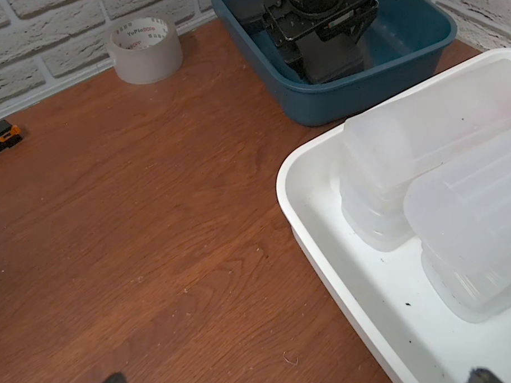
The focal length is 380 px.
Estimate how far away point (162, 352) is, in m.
0.31
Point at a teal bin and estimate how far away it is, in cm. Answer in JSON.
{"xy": [410, 32], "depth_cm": 53.4}
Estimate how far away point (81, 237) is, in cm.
37.4
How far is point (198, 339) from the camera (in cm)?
31.4
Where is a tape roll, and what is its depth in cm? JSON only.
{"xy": [142, 67], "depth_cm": 50.2}
